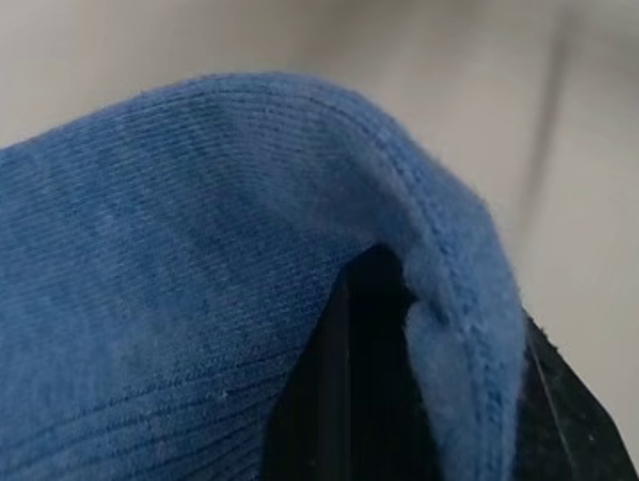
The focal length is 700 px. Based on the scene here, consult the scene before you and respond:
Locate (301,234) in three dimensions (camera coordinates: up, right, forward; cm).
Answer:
(0.1, -0.2, 9.2)

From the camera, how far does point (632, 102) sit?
10.35 inches

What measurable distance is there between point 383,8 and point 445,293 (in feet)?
0.670

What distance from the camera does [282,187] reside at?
0.295 ft

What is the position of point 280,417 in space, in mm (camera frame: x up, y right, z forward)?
(-16, -4, 65)

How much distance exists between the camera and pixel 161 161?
97mm

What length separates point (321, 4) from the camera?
23.6 cm

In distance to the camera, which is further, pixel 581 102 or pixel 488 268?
pixel 581 102

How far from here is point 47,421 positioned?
0.276ft

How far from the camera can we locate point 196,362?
0.300 ft

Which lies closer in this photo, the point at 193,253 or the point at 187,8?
the point at 193,253

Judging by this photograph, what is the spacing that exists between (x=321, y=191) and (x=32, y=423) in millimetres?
43

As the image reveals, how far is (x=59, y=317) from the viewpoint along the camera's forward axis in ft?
0.307

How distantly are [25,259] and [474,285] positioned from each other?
64 millimetres

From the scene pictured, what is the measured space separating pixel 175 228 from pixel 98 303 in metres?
0.014

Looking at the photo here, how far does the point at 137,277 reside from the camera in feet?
0.317

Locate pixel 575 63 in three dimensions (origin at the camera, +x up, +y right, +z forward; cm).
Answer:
(6.9, 9.9, 26.8)

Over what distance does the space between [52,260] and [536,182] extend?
6.08 inches

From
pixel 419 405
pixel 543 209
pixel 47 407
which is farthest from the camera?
pixel 543 209

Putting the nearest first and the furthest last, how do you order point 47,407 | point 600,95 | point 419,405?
point 419,405 < point 47,407 < point 600,95

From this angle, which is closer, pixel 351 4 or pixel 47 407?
pixel 47 407

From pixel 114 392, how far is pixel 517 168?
0.158 metres

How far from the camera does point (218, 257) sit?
0.096 metres
